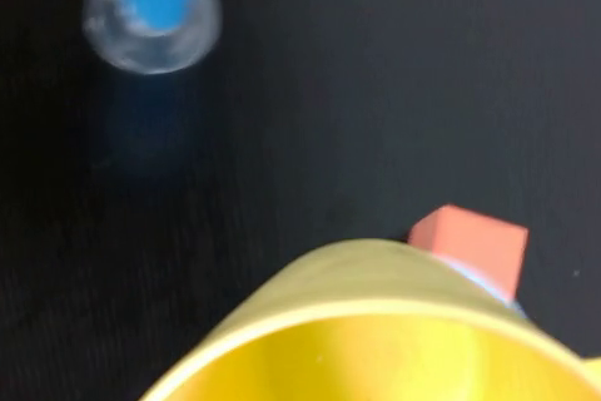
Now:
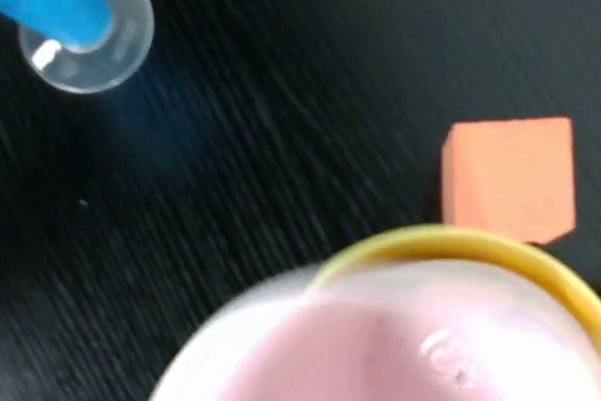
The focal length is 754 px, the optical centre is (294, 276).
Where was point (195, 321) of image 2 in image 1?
[166, 304]
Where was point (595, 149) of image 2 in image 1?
[523, 264]
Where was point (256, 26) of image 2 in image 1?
[290, 75]
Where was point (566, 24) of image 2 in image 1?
[526, 162]
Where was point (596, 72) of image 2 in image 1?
[538, 206]
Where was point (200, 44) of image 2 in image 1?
[240, 72]
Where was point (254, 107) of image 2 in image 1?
[270, 139]
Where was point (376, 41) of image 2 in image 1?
[383, 123]
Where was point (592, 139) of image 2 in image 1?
[523, 256]
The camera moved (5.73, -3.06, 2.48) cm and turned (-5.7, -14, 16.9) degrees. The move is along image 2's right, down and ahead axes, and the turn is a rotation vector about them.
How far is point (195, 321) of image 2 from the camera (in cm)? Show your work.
Match in image 1: (166, 304)
Lens distortion: small
Without the rotation = (166, 304) rotated by (5.7, 14, -16.9) degrees = (352, 238)
Disparity in x = 352 - 195 = 157 px
Pixels from centre = 352 - 294 = 58 px
Depth = (focal length · move right - pixels from centre · move ahead) / disparity = (754 · 5.73 - 58 · 2.48) / 157 = (4320.42 - 143.84) / 157 = 4176.58 / 157 = 26.6 cm
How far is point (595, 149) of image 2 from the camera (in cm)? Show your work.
Match in image 1: (523, 264)
Lens distortion: small
Without the rotation = (523, 264) rotated by (5.7, 14, -16.9) degrees = (719, 80)
Disparity in x = 719 - 595 = 124 px
Pixels from centre = 719 - 294 = 425 px
Depth = (focal length · move right - pixels from centre · move ahead) / disparity = (754 · 5.73 - 425 · 2.48) / 124 = (4320.42 - 1054) / 124 = 3266.42 / 124 = 26.3 cm
